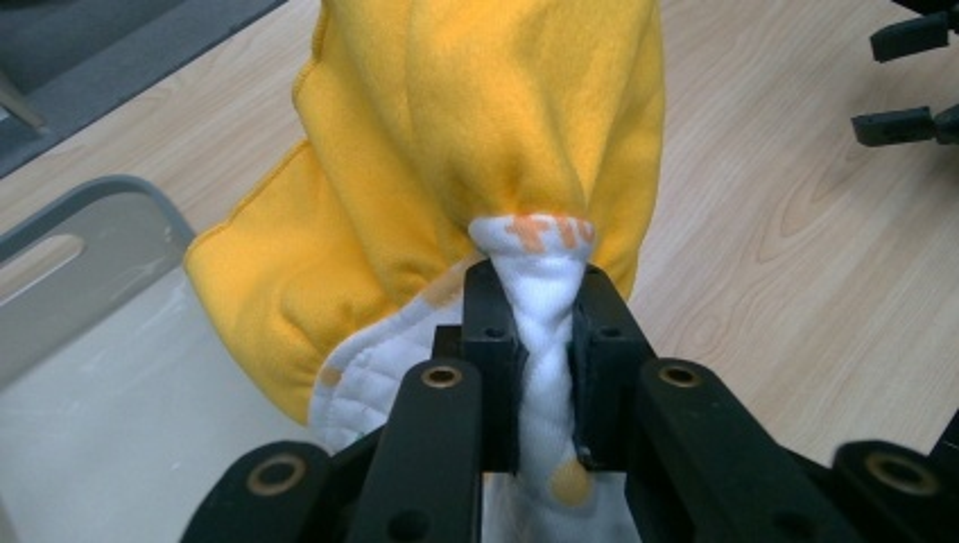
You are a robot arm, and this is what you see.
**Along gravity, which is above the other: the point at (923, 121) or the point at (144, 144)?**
the point at (923, 121)

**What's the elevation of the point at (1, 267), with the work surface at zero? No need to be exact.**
6 centimetres

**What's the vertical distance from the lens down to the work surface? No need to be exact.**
31 centimetres

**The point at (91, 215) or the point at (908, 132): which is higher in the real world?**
the point at (91, 215)

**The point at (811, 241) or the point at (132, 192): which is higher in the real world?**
the point at (132, 192)

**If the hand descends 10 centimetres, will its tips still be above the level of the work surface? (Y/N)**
Y

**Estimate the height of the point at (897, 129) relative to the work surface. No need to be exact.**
5 centimetres

